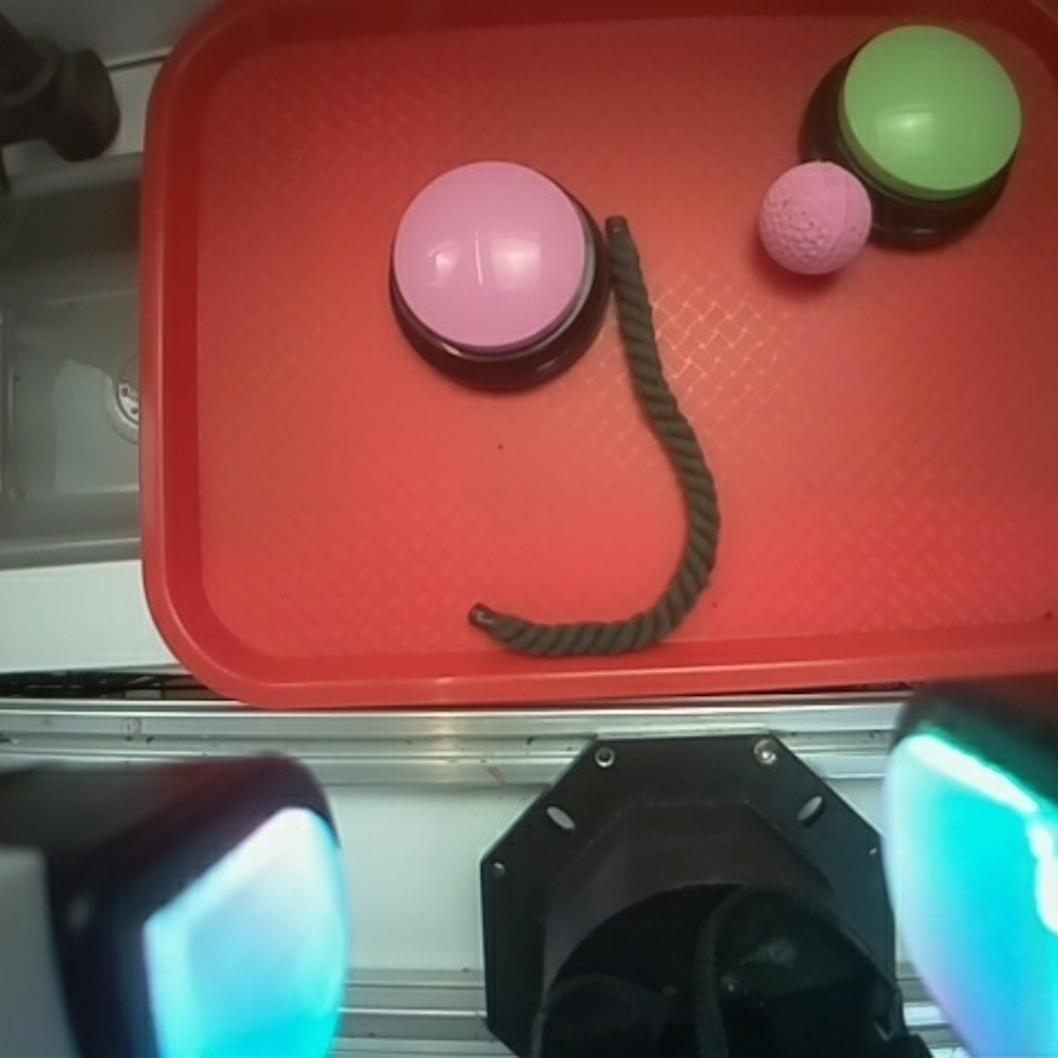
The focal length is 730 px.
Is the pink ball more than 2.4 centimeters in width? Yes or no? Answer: Yes
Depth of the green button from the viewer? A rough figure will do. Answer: About 27 centimeters
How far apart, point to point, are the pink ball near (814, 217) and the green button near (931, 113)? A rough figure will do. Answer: About 6 centimeters
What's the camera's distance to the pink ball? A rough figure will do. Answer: About 27 centimeters
